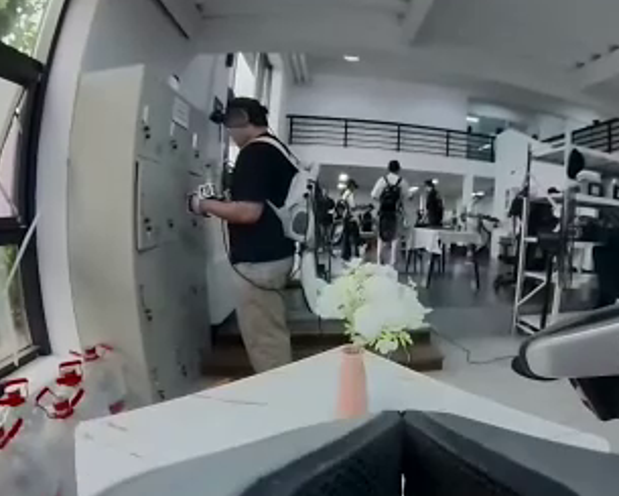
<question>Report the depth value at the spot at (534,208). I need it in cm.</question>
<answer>about 257 cm</answer>
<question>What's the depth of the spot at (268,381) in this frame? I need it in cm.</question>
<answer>about 70 cm</answer>
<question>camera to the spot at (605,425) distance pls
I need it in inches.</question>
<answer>about 42 in</answer>
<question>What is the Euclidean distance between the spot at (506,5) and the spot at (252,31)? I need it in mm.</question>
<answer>about 2178 mm</answer>
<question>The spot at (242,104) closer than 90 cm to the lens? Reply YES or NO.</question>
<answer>NO</answer>
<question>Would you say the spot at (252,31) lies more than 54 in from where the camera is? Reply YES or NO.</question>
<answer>YES</answer>
